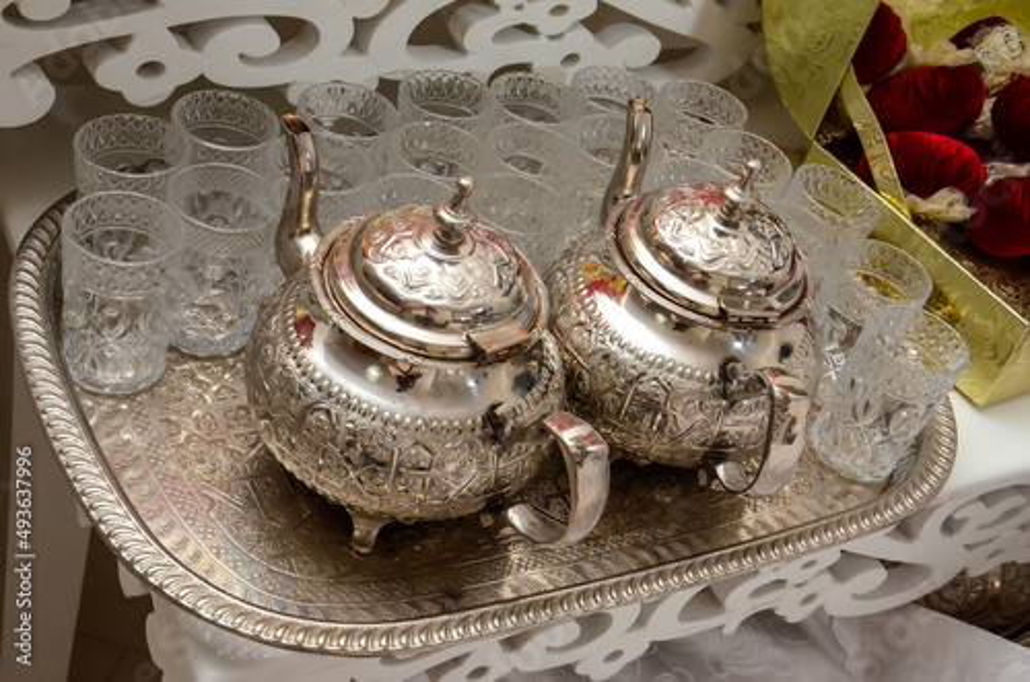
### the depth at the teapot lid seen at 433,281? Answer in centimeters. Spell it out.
Eighty-nine centimetres

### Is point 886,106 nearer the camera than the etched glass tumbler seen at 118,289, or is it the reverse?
The etched glass tumbler seen at 118,289

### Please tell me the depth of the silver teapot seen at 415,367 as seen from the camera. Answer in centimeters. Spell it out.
Eighty-nine centimetres

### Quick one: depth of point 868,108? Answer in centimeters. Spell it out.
One hundred twenty-eight centimetres

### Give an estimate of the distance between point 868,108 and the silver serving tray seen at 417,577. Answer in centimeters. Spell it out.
Fifty-one centimetres

